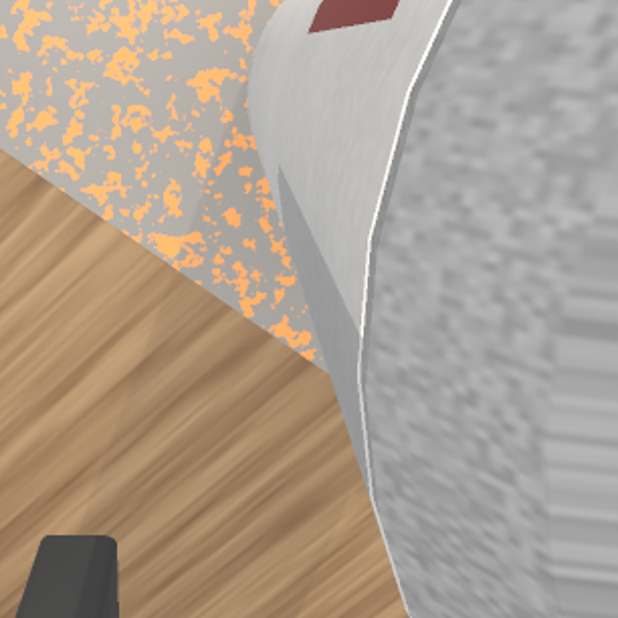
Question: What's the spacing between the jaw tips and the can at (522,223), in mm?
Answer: It measures 95 millimetres.

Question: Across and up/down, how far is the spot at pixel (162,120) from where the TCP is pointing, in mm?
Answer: Go 30 millimetres left and 55 millimetres up.

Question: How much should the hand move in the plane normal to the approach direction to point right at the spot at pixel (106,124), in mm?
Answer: 41 millimetres left and 54 millimetres up.

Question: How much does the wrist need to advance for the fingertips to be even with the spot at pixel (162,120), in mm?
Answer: 68 millimetres from the fingertips.

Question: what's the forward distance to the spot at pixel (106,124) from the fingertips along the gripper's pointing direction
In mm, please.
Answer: Roughly 68 millimetres ahead of the tips.

